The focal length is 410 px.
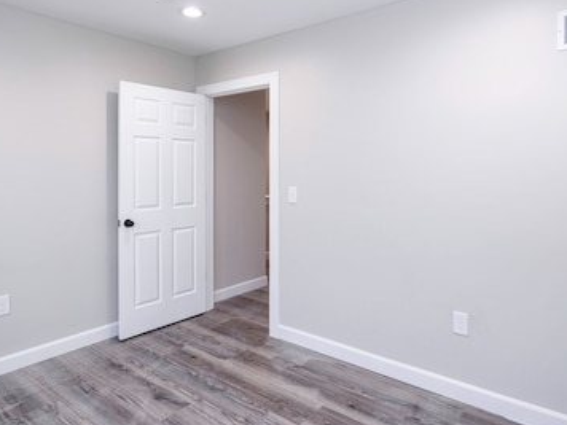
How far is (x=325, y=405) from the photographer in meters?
2.43

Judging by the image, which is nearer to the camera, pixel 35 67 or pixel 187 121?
pixel 35 67

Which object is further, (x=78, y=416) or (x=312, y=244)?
(x=312, y=244)

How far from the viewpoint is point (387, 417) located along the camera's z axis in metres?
2.31

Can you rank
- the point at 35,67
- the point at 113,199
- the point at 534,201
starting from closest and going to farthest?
the point at 534,201 → the point at 35,67 → the point at 113,199

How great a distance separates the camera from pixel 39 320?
2.94 meters

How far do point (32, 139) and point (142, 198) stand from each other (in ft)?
2.86

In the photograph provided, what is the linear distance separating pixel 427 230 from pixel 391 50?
118 cm

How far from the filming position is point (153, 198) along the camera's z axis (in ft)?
11.0

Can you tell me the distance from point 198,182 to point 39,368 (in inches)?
70.8

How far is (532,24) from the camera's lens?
6.75 feet

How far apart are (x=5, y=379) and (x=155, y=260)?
1.21 m

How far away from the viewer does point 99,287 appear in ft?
10.7

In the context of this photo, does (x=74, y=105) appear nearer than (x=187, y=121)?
Yes

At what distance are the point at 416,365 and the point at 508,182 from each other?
126cm

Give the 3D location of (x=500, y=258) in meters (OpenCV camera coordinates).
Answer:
(1.19, 0.24, 2.27)

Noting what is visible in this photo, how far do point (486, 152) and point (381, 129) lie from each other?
2.20ft

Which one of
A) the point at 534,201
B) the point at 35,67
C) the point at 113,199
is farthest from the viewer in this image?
the point at 113,199

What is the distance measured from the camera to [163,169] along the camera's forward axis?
11.2ft

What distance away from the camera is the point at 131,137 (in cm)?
316

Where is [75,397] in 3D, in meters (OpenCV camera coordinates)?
(-1.22, 1.07, 2.50)

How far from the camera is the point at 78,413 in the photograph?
234cm

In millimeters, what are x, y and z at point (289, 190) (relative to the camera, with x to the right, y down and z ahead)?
(42, -189, 3203)
